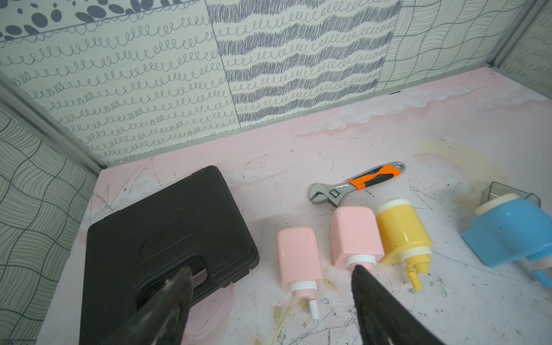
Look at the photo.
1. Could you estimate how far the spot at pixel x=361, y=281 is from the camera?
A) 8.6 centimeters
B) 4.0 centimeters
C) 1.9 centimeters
A) 8.6 centimeters
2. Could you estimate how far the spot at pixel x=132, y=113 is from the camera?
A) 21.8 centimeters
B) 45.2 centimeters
B) 45.2 centimeters
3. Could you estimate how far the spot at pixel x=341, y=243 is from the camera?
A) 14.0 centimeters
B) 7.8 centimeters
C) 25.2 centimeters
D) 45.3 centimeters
C) 25.2 centimeters
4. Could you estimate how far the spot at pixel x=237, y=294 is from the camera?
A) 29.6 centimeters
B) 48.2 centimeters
A) 29.6 centimeters
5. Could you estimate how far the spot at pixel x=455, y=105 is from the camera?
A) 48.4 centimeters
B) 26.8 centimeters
A) 48.4 centimeters
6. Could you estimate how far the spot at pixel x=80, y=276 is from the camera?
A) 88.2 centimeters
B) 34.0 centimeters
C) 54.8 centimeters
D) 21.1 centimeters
B) 34.0 centimeters
